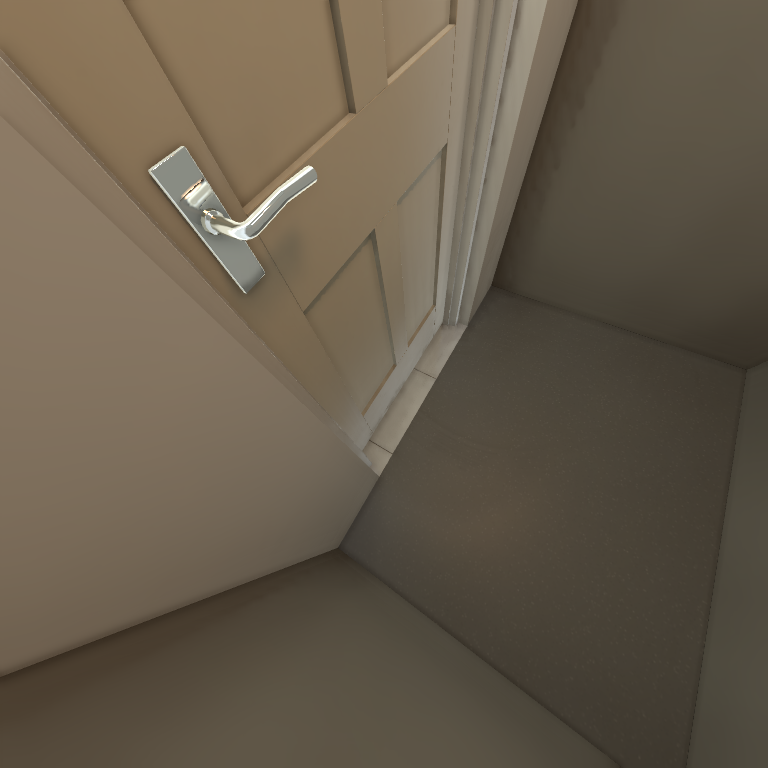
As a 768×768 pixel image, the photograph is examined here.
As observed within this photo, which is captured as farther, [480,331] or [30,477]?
[480,331]

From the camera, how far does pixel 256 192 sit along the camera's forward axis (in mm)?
348

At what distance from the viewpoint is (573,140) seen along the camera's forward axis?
2.877ft

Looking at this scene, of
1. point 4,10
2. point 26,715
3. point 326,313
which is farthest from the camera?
point 326,313

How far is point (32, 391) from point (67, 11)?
9.65 inches

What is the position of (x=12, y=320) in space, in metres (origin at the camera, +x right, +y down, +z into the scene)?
(-0.185, -0.032, 0.139)

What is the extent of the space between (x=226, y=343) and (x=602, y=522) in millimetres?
1298

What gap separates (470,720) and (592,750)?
22.03 inches

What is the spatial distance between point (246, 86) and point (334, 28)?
158 mm

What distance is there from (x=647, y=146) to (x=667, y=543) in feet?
4.108

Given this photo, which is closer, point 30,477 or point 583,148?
point 30,477

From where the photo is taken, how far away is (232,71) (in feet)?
0.905

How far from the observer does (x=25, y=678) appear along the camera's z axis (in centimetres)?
21.6

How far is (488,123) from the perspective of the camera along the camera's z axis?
2.259 ft

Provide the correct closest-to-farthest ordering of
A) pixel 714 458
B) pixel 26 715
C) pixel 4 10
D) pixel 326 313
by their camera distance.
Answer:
pixel 4 10 < pixel 26 715 < pixel 326 313 < pixel 714 458

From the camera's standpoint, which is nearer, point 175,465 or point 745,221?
point 175,465

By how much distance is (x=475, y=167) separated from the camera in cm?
78.3

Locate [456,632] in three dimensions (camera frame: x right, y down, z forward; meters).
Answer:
(0.238, 0.815, 0.916)

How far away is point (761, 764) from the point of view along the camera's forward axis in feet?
2.053

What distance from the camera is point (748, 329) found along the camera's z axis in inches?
40.97

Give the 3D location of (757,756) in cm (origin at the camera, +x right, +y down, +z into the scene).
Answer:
(85.2, 84.9, 63.7)

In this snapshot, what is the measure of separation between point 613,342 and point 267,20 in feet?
5.093

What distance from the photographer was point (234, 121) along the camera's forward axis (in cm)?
29.5
